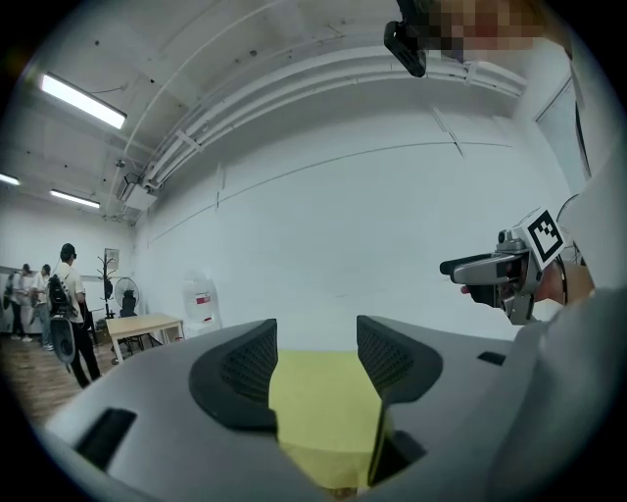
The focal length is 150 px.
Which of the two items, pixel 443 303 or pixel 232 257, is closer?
pixel 443 303

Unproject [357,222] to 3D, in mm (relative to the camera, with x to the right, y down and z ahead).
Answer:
(301, -196, 1024)

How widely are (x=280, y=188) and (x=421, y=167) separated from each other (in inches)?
46.97

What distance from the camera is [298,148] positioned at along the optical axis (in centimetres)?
126.4

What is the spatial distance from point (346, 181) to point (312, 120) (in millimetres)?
913

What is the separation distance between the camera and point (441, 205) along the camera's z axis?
0.849 metres

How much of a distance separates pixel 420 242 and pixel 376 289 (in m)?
0.441

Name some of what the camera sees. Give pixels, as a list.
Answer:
- cloth (318, 401)

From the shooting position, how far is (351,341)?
3.018 feet

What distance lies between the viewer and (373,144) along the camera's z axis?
3.456 ft

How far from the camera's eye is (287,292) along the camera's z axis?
1108mm

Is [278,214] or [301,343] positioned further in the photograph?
[278,214]

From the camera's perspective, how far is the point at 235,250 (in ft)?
4.317

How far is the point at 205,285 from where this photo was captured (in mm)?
1272

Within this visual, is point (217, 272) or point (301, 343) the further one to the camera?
point (217, 272)

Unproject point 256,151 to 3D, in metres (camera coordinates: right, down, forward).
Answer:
(-0.665, -1.112, 1.431)

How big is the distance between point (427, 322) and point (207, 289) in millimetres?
1907

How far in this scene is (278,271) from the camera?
3.783 feet
